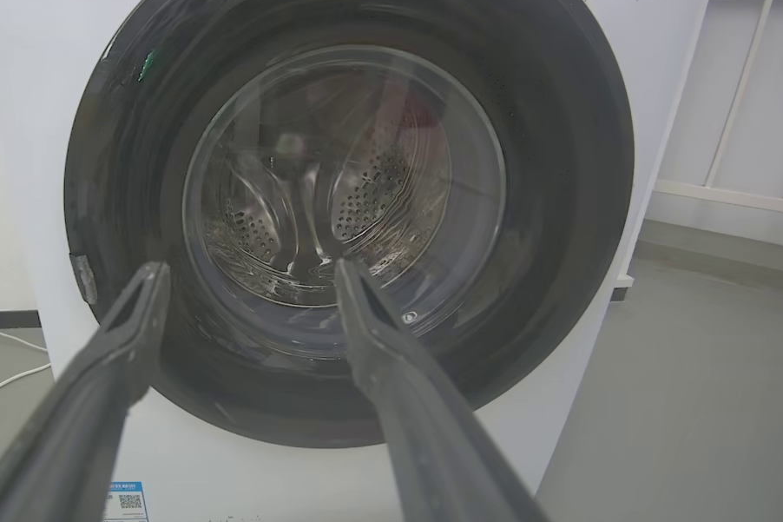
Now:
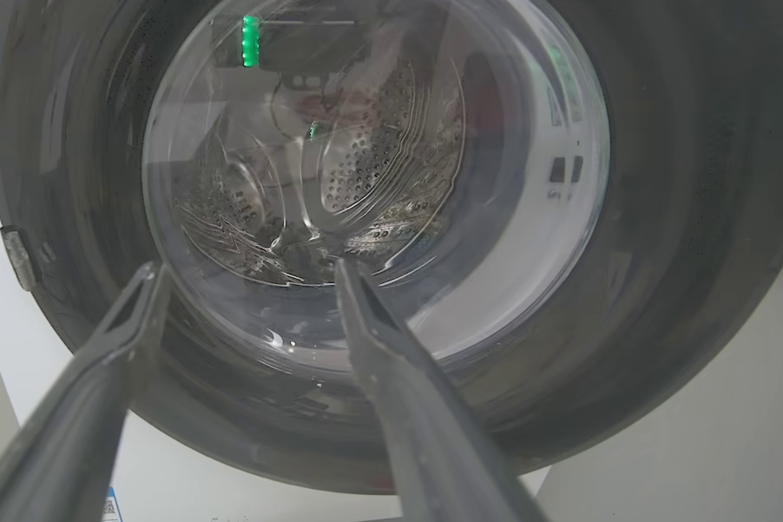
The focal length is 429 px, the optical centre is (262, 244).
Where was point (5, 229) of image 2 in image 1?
[75, 253]
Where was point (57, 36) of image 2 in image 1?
[124, 105]
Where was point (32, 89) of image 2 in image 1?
[103, 144]
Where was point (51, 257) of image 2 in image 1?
[108, 276]
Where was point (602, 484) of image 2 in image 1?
[597, 500]
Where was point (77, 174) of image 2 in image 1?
[132, 209]
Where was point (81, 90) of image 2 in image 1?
[139, 145]
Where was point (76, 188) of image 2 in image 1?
[131, 220]
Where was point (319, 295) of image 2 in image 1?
[327, 314]
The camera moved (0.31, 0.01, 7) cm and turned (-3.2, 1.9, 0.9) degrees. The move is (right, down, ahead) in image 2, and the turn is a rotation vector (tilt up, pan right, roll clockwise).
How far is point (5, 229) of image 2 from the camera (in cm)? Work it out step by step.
Same point in image 1: (75, 253)
Lens distortion: small
Corrected for the turn = (75, 253) rotated by (3.2, -1.9, -0.9) degrees = (58, 232)
Disparity in x = 58 - 5 = 53 px
Pixels from centre = 58 - 262 = -204 px
Depth = (focal length * move right - pixels from centre * move ahead) / disparity = (429 * 0.31 - (-204) * 7) / 53 = (132.99 - (-1428)) / 53 = 1560.99 / 53 = 29.5 cm
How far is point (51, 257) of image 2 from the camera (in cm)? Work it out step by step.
Same point in image 1: (108, 276)
Lens distortion: small
Corrected for the turn = (108, 276) rotated by (3.2, -1.9, -0.9) degrees = (93, 255)
Disparity in x = 93 - 51 = 42 px
Pixels from centre = 93 - 262 = -169 px
Depth = (focal length * move right - pixels from centre * move ahead) / disparity = (429 * 0.31 - (-169) * 7) / 42 = (132.99 - (-1183)) / 42 = 1315.99 / 42 = 31.3 cm
